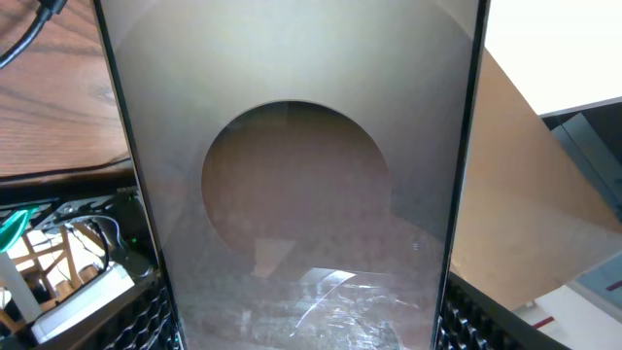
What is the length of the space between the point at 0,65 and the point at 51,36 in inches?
1.43

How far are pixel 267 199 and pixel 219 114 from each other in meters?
0.023

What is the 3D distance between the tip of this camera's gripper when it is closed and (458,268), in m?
0.899

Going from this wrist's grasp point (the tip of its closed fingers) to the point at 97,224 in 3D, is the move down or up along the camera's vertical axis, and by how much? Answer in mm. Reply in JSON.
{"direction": "down", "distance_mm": 36}

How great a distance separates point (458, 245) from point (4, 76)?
93.0cm

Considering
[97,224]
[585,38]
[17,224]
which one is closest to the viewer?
[17,224]

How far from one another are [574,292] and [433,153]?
88.79 inches

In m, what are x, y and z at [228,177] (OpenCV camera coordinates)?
(-0.020, 0.000, 0.075)

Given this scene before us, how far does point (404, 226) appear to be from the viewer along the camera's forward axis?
78mm

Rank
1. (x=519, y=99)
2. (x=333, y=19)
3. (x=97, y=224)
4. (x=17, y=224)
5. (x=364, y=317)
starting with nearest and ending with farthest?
(x=333, y=19), (x=364, y=317), (x=17, y=224), (x=97, y=224), (x=519, y=99)

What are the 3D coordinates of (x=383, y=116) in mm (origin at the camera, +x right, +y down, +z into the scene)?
(15, -13, 69)

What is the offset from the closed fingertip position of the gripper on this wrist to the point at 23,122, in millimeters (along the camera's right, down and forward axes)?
(-240, -77, 165)

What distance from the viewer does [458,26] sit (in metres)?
0.062

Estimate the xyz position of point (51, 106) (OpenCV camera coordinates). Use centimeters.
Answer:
(-22.0, -5.8, 26.2)

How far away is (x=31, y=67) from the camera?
8.64 inches

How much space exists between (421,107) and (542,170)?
959mm

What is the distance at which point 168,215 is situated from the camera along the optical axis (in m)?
0.078

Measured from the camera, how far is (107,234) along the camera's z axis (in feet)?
1.453

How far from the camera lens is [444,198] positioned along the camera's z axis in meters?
0.075

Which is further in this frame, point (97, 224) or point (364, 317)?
point (97, 224)

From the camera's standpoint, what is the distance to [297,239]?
8.0 cm

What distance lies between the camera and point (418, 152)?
7.1 centimetres

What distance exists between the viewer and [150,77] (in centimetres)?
6.7

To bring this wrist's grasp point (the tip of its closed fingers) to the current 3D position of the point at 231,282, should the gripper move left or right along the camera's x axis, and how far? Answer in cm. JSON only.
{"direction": "left", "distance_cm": 2.1}

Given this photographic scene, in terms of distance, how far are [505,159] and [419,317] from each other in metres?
0.904

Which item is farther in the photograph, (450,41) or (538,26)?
(538,26)

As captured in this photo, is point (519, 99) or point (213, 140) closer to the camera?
point (213, 140)
